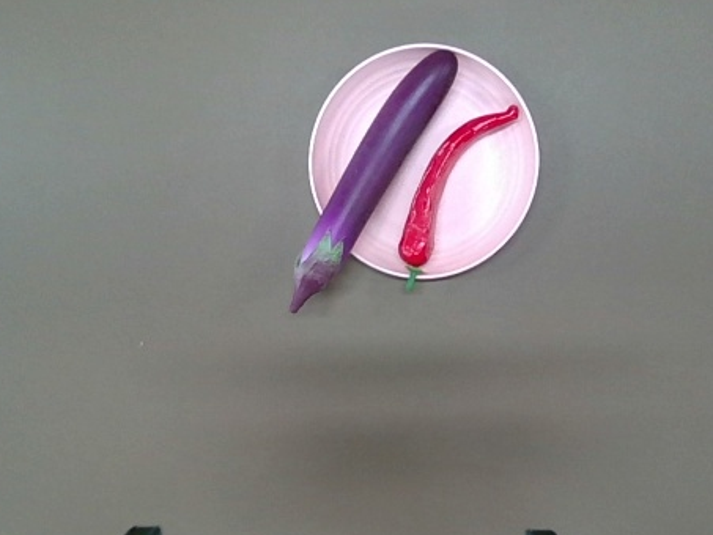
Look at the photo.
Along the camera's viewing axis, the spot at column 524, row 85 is 529 millimeters out.
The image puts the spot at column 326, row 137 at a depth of 537 millimeters.
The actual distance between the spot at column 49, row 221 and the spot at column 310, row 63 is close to 281 millimeters.
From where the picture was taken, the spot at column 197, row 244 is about 568 millimeters away.
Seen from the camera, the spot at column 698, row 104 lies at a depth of 513 millimeters.
